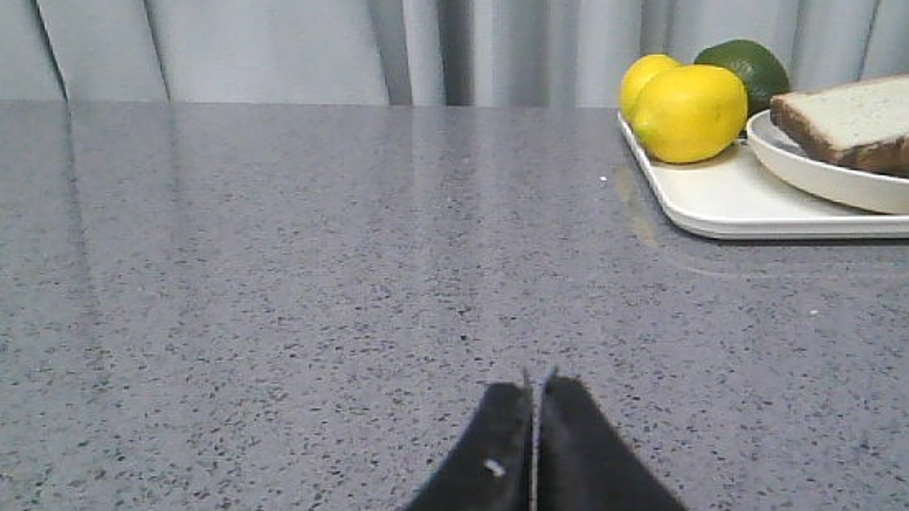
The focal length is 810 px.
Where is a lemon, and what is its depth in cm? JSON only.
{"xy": [691, 108], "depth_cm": 50.8}
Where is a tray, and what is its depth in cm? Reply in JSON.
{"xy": [729, 197], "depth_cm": 47.7}
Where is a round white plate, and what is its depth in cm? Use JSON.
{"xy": [856, 189], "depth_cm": 42.9}
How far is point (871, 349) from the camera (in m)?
0.315
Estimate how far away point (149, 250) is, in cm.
40.7
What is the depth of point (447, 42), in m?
0.729
